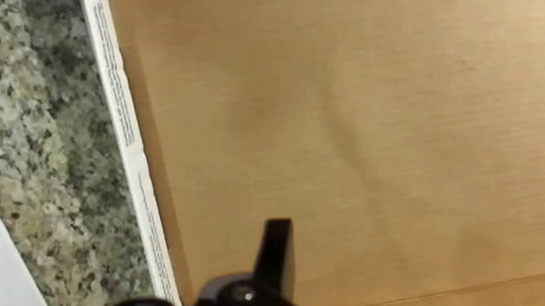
[request] Let me check the distance from the spot at (22, 88) to the shallow cardboard tray at pixel (386, 102).
[reply] 256 millimetres
[request] From where this photo was taken, how far away is the spot at (506, 130)?
[reply] 418 millimetres
[request] camera to the shallow cardboard tray at pixel (386, 102) distance pls
[reply] 411 millimetres
[request] What's the spatial distance between the spot at (485, 205) and the spot at (506, 130)?
[reply] 64 millimetres
[request] Does the gap between the lens and the spot at (1, 275) exceed 200 millimetres? Answer yes or no.
[reply] Yes
[request] How far does the camera sit from the spot at (22, 88)?
[reply] 410 millimetres
